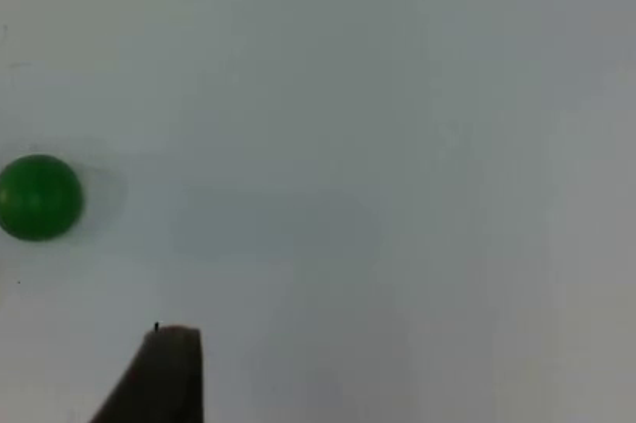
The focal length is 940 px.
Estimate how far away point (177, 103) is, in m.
0.52
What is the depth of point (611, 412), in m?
0.44
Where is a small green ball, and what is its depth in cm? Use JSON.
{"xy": [38, 196], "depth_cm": 45.3}
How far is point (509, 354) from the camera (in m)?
0.45
